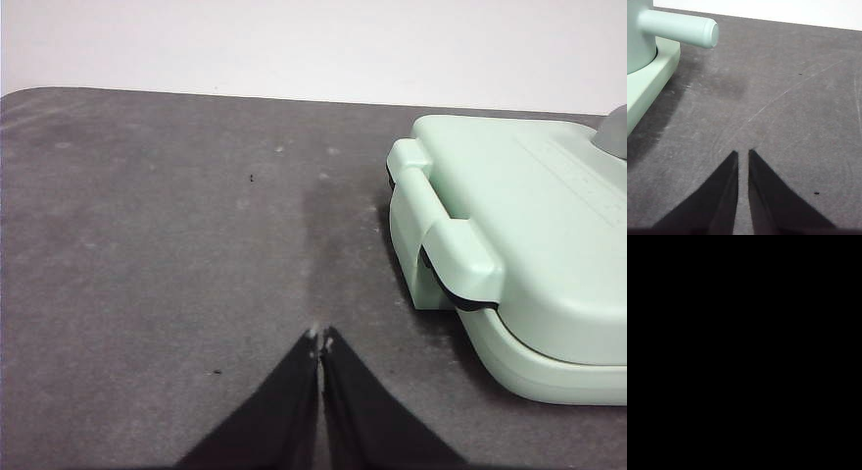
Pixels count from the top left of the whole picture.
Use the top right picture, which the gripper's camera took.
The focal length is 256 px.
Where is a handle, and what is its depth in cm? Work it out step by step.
Position in the image: (678, 26)
Edge pixels: (638, 16), (718, 36)
Apparent size = sqrt((718 - 638)**2 + (36 - 16)**2) = 82 px
Physical size ~ 8.7 cm
Depth = focal length * physical size / apparent size = 256 * 8.7 / 82 = 27.2 cm
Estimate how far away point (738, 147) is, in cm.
29.3
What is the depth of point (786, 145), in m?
0.30
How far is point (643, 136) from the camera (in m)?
0.29
